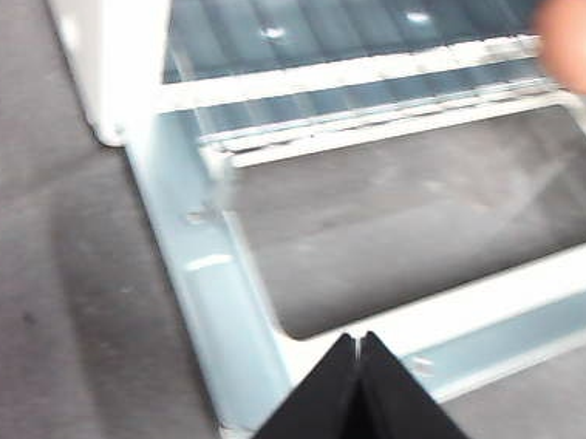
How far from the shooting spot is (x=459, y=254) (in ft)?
1.264

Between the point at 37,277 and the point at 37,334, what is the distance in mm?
27

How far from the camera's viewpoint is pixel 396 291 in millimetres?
364

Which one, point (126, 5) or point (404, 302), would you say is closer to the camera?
point (126, 5)

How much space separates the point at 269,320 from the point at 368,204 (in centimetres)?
11.0

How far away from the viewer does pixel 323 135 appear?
371 mm

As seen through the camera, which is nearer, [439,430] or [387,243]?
[439,430]

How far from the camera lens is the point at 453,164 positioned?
41.8 centimetres

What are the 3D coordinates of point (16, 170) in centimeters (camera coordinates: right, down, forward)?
(-13.1, -2.4, 35.0)

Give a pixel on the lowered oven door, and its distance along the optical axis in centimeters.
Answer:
[472,305], 32.6 centimeters

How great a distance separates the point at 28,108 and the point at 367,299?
0.646ft

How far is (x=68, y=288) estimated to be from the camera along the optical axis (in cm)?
32.8

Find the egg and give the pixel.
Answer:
(583,42)

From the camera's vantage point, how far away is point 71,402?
11.96 inches

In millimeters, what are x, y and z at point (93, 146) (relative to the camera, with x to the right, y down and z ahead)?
(-101, -38, 367)

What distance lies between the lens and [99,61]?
0.286 m

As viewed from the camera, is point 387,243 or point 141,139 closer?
point 141,139

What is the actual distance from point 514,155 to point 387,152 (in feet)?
0.283

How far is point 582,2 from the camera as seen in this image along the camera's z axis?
0.377m
